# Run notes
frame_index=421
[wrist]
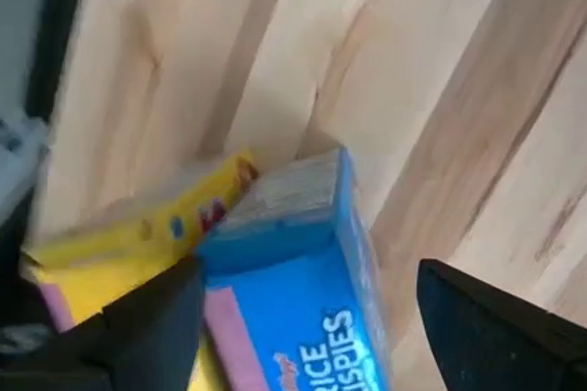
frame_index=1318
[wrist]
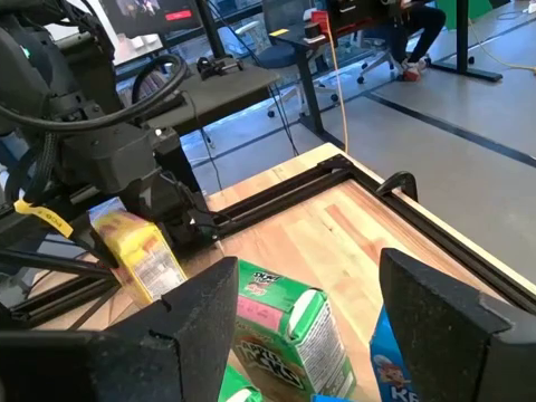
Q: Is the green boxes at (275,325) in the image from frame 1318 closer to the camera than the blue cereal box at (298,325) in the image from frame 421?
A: No.
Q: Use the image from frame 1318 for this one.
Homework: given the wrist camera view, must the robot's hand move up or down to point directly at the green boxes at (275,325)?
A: down
